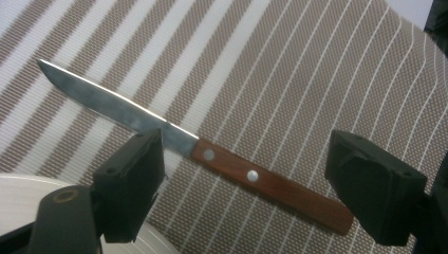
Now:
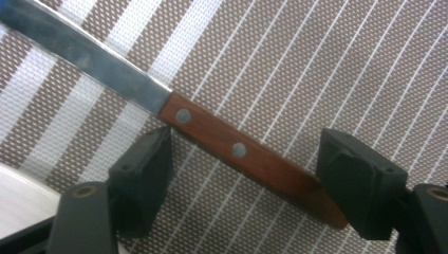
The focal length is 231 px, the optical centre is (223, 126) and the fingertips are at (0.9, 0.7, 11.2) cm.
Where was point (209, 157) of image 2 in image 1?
[229, 186]
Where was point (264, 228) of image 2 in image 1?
[279, 243]
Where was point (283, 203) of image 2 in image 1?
[292, 220]
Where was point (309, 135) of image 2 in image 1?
[305, 163]
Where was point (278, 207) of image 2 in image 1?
[288, 224]
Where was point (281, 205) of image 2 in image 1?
[291, 222]
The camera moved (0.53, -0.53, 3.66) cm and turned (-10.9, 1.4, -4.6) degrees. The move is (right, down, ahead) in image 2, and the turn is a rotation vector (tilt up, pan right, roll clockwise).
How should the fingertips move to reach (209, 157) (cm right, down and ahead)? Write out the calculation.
Match in image 1: (229, 186)
Lens distortion: small
Without the rotation = (229, 186) rotated by (10.9, -1.4, 4.6) degrees = (220, 141)
Disparity in y = 141 - 157 = -16 px
Pixels from centre = 141 - 126 = 15 px
Depth = (focal length * move down - pixels from centre * move ahead) / disparity = (231 * (-0.53) - 15 * 3.66) / (-16) = (-122.43 - 54.9) / (-16) = -177.33 / (-16) = 11.1 cm
Right of the camera = (x - centre x) * depth / focal length = (209 - 223) * 11.1 / 231 = -0.7 cm
Down from the camera = (y - centre y) * depth / focal length = (157 - 126) * 11.1 / 231 = 1.5 cm
From the fingertips = (right, down, depth) - fingertips = (-0.7, 1.5, 11.1) - (0.9, 0.7, 11.2) = (-1.6, 0.8, -0.1) cm
Is that point where the fingertips would close? yes
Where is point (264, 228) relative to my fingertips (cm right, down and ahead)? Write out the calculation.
Match in image 1: (279, 243)
Lens distortion: small
Without the rotation = (279, 243) rotated by (10.9, -1.4, 4.6) degrees = (262, 195)
Disparity in y = 195 - 228 = -33 px
Pixels from centre = 195 - 126 = 69 px
Depth = (focal length * move down - pixels from centre * move ahead) / disparity = (231 * (-0.53) - 69 * 3.66) / (-33) = (-122.43 - 252.54) / (-33) = -374.97 / (-33) = 11.4 cm
Right of the camera = (x - centre x) * depth / focal length = (264 - 223) * 11.4 / 231 = 2.0 cm
Down from the camera = (y - centre y) * depth / focal length = (228 - 126) * 11.4 / 231 = 5.0 cm
From the fingertips = (right, down, depth) - fingertips = (2.0, 5.0, 11.4) - (0.9, 0.7, 11.2) = (1.1, 4.3, 0.2) cm
Is that point where the fingertips would close? no
